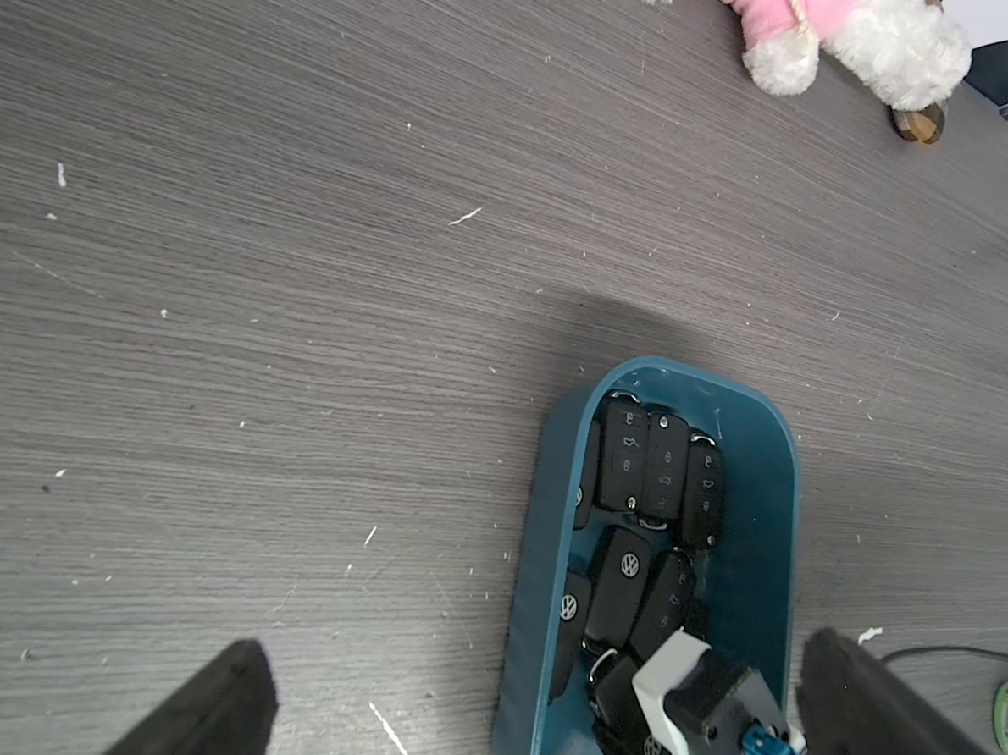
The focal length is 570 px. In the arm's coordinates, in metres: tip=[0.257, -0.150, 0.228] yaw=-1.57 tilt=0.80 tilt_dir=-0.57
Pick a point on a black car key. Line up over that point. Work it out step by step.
Black car key: pixel (626, 552)
Spot straight below the gripper: (317, 537)
Gap right in the image ≈ 0.170 m
Gap up in the image ≈ -0.015 m
Image right, in the arm's axes = (cos(yaw), sin(yaw)) = (cos(-1.57), sin(-1.57)) = (0.001, -1.000)
Image up, in the arm's axes = (-sin(yaw), cos(yaw)) = (1.000, 0.001)
Move = gap right × image right + gap up × image up = 0.170 × (0.001, -1.000) + (-0.015) × (1.000, 0.001) = (-0.015, -0.170) m
New position = tip + move = (0.257, -0.150) + (-0.015, -0.170) = (0.242, -0.320) m
Length of the move = √((-0.015)² + (-0.170)²) = 0.171 m
Lined up to begin with (within 0.02 m)? 0.171 ≥ 0.02, so no
